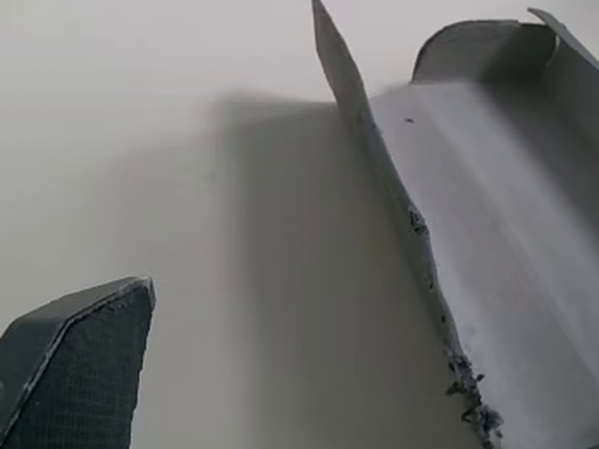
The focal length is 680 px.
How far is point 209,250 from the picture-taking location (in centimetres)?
18.9

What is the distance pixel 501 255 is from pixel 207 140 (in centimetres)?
10.2

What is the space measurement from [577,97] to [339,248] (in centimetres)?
10.3

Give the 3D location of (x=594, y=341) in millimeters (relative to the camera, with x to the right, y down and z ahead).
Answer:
(74, 29, 167)

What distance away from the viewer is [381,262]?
0.615 feet

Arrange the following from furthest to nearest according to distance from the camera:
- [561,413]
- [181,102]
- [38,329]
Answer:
1. [181,102]
2. [561,413]
3. [38,329]

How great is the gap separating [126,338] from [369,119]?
10.7cm

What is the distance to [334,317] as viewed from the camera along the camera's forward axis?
17.1 centimetres

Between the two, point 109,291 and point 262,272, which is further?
point 262,272

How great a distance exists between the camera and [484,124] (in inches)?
9.20

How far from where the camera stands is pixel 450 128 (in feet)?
0.756

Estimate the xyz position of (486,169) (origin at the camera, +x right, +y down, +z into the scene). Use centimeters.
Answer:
(5.9, -1.8, 21.6)

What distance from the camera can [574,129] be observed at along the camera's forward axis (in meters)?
0.227

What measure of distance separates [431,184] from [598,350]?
0.070 m

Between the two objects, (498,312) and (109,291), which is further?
(498,312)

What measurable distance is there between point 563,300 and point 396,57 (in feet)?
0.431

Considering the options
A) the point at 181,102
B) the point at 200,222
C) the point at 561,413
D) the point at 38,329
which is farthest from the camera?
the point at 181,102

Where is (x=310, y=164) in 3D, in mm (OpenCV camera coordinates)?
(4, -19, 220)

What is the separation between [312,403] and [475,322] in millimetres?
49

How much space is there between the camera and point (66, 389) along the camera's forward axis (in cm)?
7.3

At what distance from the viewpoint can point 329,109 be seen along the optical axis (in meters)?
0.243

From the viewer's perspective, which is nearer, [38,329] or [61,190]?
[38,329]

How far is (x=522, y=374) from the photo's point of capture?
0.523 feet
